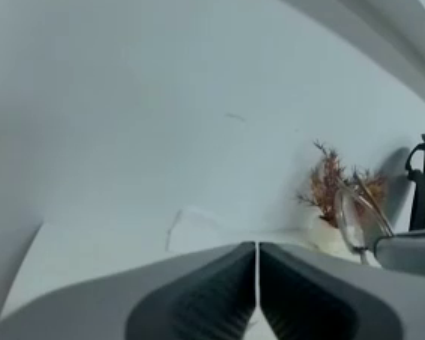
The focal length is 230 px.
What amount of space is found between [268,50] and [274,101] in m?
0.116

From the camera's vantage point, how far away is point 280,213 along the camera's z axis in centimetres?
59.6

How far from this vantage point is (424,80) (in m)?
0.659

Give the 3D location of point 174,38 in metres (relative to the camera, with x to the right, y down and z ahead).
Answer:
(-0.077, -0.236, 0.375)

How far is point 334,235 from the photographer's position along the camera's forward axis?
0.511m

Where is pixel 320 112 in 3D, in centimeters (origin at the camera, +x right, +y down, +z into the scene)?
(28.0, -14.8, 53.0)

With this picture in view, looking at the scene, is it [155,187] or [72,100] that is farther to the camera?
[155,187]

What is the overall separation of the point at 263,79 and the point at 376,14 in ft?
1.533

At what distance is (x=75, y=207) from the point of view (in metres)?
0.433

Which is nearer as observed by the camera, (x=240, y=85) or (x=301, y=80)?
(x=240, y=85)

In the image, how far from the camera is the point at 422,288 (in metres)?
0.051

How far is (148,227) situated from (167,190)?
9.6cm

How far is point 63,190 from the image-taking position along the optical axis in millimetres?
415

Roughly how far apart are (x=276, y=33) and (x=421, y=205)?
2.262 ft

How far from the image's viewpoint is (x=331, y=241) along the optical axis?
1.697 ft

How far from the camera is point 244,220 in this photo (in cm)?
56.5

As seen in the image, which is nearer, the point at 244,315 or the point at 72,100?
the point at 244,315
